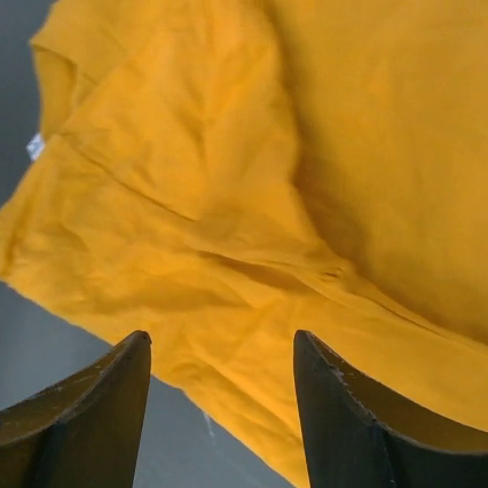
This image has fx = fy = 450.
Which side of the photo is the cloth near (366, 174) on, left or right? Answer in JSON.
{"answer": "right"}
Of left or right, which half of the picture contains the part of the cloth near (366, 174)? Answer in JSON.
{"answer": "right"}
